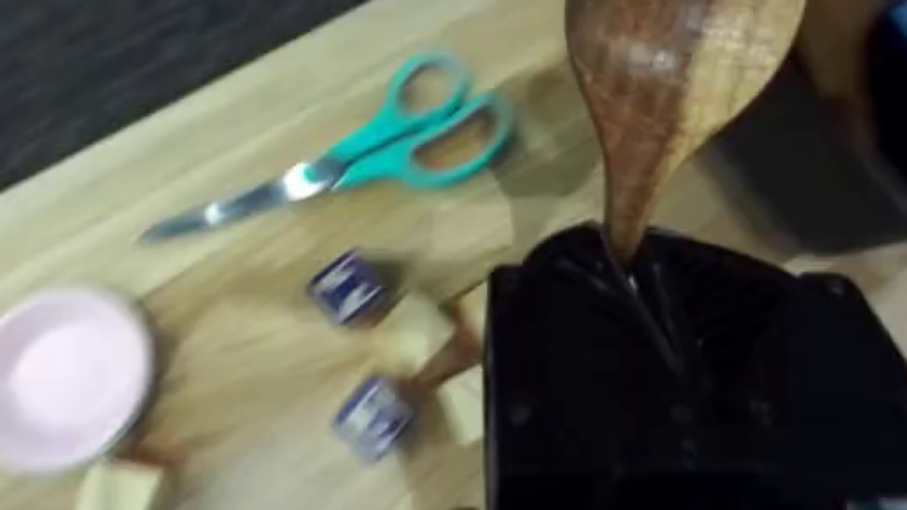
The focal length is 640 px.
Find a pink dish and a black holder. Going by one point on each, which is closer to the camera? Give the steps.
Pink dish: pixel (59, 380), depth: about 30.9 cm
Black holder: pixel (833, 142), depth: about 27.5 cm
Depths: 27.5 < 30.9
Closer to the camera: black holder
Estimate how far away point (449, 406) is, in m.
0.308
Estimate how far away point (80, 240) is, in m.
0.339
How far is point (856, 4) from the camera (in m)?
0.222
